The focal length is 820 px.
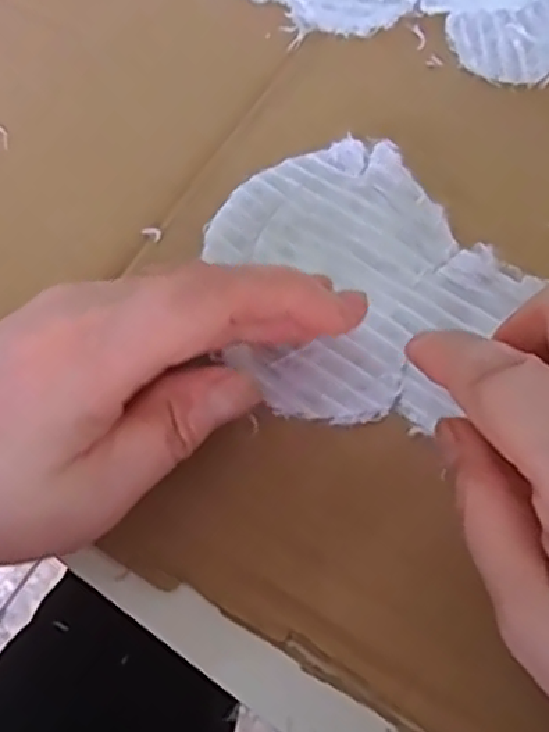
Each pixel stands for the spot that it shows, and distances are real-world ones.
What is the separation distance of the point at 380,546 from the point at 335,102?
0.173m

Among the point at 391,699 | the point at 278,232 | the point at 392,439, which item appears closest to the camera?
the point at 391,699

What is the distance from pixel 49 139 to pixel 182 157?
2.12 inches

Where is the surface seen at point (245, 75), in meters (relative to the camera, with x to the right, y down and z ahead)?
(-0.012, -0.118, 0.327)

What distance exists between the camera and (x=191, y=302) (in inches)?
8.01

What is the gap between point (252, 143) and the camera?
31.4 centimetres

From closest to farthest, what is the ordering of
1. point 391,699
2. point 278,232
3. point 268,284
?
point 268,284 < point 391,699 < point 278,232

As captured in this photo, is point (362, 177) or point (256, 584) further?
point (362, 177)

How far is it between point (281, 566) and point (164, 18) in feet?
0.760

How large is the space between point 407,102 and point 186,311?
0.530ft

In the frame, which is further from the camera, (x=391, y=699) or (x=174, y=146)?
(x=174, y=146)

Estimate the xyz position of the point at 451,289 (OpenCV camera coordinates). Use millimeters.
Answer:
(59, -26, 275)

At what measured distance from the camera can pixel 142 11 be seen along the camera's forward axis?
0.344m

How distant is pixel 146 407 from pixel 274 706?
0.095 meters

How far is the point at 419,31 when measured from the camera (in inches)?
12.85

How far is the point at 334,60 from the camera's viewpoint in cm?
32.6

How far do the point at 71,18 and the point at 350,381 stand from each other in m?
0.204

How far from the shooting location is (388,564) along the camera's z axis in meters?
0.243

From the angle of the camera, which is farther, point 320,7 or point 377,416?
point 320,7

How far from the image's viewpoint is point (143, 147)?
0.314m

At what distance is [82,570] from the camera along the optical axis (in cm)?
25.0

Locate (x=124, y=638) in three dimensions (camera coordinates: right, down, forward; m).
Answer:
(-0.077, 0.140, 0.431)

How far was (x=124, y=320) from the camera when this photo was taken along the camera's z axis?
0.201 meters
